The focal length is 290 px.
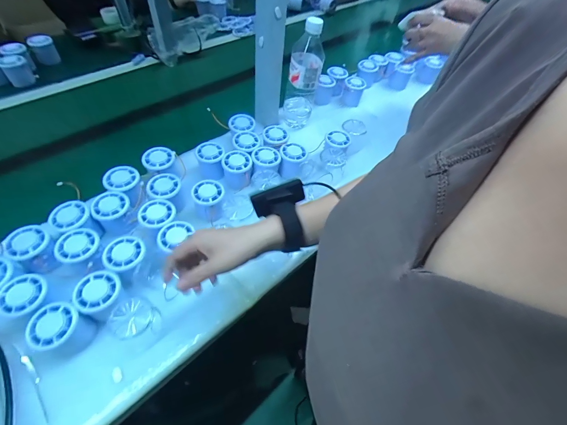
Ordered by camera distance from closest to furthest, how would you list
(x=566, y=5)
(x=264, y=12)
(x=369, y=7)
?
(x=566, y=5)
(x=264, y=12)
(x=369, y=7)

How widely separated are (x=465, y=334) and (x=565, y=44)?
5.62 inches

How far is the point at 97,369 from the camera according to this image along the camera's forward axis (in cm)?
38.6

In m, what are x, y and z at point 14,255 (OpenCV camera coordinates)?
(-0.372, 0.060, 0.403)

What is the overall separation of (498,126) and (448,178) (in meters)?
0.031

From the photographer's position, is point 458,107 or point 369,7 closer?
point 458,107

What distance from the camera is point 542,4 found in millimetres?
147

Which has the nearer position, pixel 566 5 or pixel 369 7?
pixel 566 5

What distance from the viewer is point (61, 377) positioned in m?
0.364

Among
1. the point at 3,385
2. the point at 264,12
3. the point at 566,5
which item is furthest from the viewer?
the point at 264,12

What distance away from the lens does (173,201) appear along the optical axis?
1.634 feet

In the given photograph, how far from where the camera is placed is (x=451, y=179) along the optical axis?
142mm

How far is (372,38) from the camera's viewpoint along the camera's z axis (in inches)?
74.21

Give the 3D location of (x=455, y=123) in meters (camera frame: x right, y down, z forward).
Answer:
(0.103, -0.053, 0.174)

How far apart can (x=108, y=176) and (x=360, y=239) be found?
473mm

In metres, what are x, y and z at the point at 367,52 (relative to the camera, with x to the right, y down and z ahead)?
(0.559, -1.071, 1.945)

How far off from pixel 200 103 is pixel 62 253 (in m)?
0.512

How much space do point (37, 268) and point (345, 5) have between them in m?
1.513

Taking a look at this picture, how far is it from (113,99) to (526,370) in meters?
1.024

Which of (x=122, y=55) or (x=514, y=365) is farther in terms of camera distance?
(x=122, y=55)

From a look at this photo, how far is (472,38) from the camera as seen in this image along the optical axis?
180 millimetres

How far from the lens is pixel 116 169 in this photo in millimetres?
507

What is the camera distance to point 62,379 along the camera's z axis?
0.364 meters
